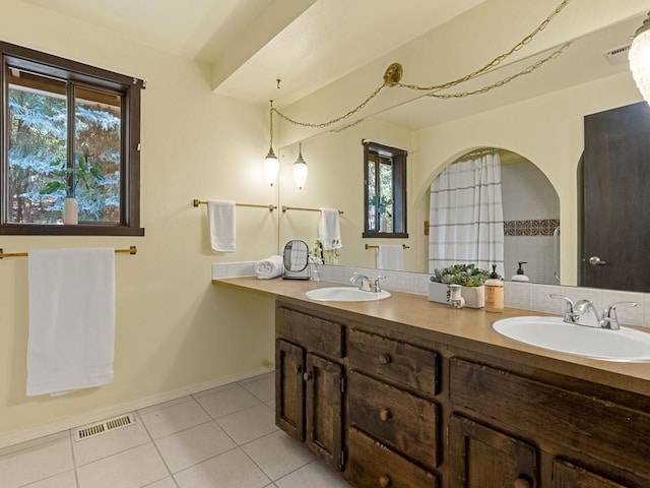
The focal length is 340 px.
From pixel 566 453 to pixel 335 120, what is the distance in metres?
2.14

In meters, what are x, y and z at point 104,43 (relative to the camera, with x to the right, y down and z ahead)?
(-1.36, -1.24, 2.10)

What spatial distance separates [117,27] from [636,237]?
2.84 metres

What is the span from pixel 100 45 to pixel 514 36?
2.30 meters

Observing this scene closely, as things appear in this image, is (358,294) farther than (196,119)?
No

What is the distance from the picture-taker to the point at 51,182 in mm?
1975

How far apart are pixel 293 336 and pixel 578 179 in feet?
4.70

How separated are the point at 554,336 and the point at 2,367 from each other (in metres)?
2.66

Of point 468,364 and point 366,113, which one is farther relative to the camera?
point 366,113

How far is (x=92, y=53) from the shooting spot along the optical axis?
2068 mm

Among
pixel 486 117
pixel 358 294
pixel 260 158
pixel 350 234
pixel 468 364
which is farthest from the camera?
pixel 260 158

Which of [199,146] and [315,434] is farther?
[199,146]

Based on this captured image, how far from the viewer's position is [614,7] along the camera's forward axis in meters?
1.24

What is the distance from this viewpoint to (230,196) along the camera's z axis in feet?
8.66

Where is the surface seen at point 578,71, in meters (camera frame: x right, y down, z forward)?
(0.99, -0.67, 1.33)

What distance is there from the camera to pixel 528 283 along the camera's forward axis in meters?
1.48

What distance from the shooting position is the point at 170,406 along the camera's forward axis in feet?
7.54

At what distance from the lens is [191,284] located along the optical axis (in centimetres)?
248

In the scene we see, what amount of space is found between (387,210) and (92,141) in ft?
6.33

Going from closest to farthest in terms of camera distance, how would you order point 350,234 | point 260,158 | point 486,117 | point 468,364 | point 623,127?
point 468,364 → point 623,127 → point 486,117 → point 350,234 → point 260,158

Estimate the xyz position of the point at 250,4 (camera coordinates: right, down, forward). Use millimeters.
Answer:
(-408, -1306, 1864)

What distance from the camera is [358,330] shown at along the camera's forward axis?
1.40 meters

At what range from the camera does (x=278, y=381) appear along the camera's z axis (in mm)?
1839
